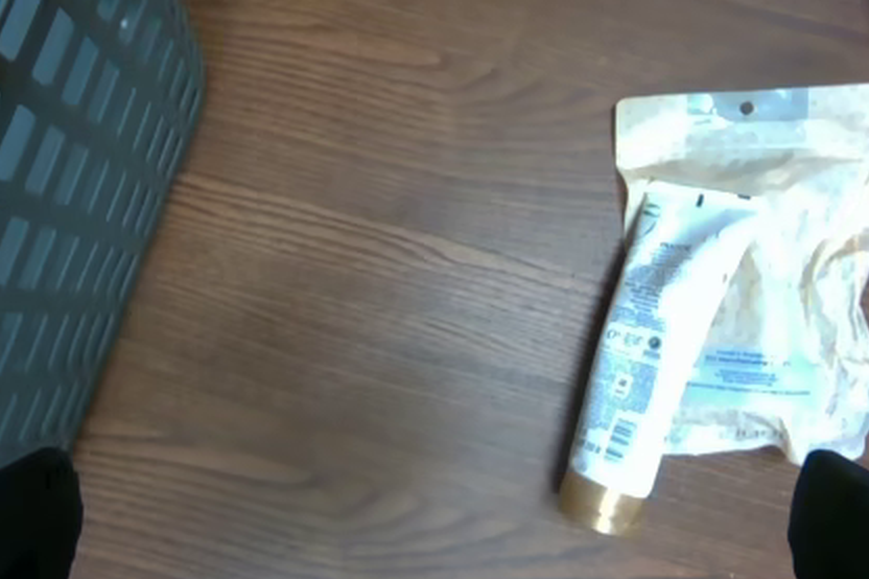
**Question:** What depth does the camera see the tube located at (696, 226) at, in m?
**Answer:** Roughly 0.42 m.

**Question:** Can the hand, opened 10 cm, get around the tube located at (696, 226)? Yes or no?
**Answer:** Yes.

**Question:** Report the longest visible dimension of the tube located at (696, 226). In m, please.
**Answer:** About 0.22 m, I think.

